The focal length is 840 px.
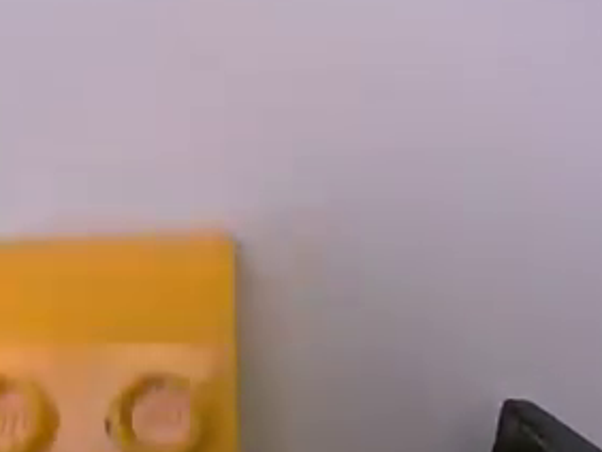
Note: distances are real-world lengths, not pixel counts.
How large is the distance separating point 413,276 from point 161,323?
37mm

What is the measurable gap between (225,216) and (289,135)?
0.015 meters

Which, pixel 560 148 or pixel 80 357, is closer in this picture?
pixel 80 357

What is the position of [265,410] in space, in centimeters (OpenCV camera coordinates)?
(-0.5, 2.3, 10.7)

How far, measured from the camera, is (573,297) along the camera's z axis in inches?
4.43

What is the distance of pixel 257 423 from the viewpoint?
0.349 feet

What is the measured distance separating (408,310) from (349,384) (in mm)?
12

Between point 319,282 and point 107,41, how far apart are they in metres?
0.046

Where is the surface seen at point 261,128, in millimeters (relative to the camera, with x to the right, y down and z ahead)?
(-6, -14, 117)

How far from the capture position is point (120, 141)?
4.53 inches

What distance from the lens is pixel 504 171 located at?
117mm

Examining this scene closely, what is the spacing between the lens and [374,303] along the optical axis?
0.365ft

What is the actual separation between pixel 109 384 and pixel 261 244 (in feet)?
0.108

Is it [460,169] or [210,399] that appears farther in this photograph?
[460,169]

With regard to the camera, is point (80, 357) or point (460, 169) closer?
point (80, 357)

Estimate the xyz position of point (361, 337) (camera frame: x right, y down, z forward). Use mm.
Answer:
(7, 14, 110)

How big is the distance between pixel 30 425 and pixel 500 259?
0.063 metres

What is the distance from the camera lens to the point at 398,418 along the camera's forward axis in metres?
0.108

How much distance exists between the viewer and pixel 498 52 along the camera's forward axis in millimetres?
121

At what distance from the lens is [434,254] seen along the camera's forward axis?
0.113m

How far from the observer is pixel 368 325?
0.362ft
